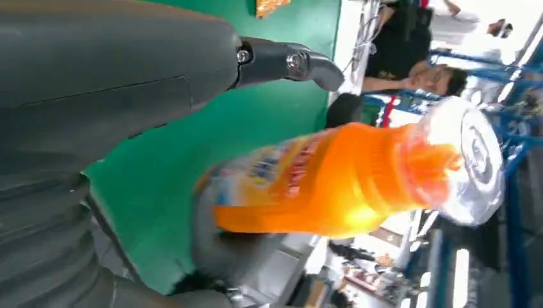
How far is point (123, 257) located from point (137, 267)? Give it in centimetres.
4.3
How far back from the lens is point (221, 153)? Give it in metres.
0.490
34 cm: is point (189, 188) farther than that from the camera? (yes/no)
yes
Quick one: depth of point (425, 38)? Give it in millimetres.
1496
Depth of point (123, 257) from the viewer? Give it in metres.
0.350
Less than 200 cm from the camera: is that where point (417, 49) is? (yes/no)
yes
